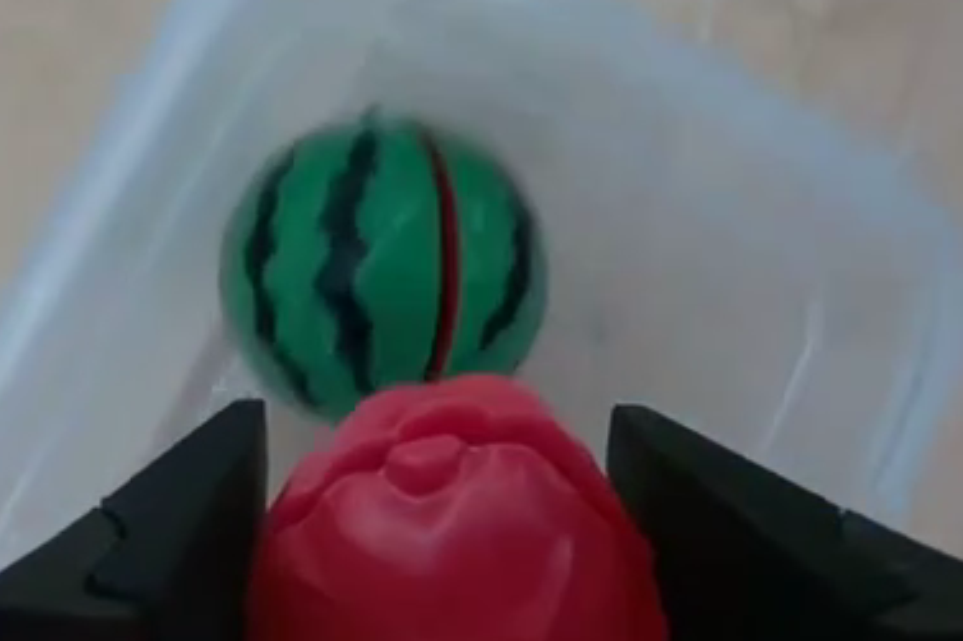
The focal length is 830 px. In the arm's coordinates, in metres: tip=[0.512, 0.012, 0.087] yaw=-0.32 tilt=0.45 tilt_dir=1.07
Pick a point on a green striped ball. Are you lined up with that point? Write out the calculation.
Green striped ball: pixel (381, 264)
Going straight down, the gripper lands at: (458, 450)
Offset right in the picture ≈ -0.008 m
Offset up in the picture ≈ 0.028 m
Picture right, in the arm's axes = (cos(yaw), sin(yaw)) = (cos(-0.32), sin(-0.32)) = (0.949, -0.315)
Picture up, in the arm's axes = (-sin(yaw), cos(yaw)) = (0.315, 0.949)
Move = offset right · picture right + offset up · picture up = -0.008 · (0.949, -0.315) + 0.028 · (0.315, 0.949) = (0.001, 0.029) m
Target = tip + move = (0.512, 0.012) + (0.001, 0.029) = (0.513, 0.041) m
Distance to move = √(0.001² + 0.029²) = 0.029 m
Lined up (within 0.02 m)? 0.029 ≥ 0.02, so no
